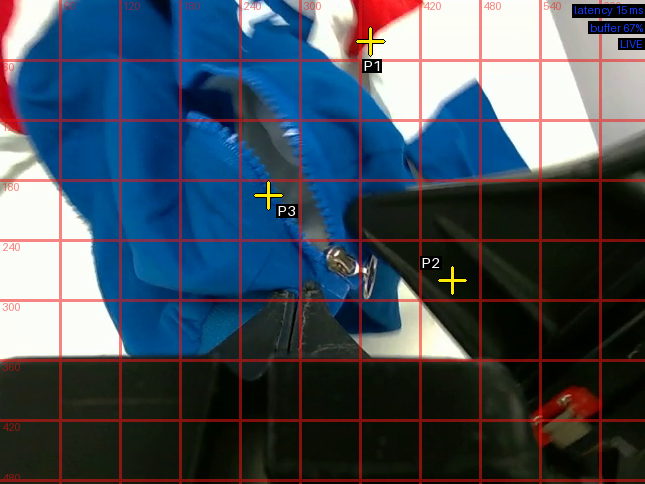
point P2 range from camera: 13.2 centimetres.
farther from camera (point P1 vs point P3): Point P1.
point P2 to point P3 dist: 7.0 centimetres.
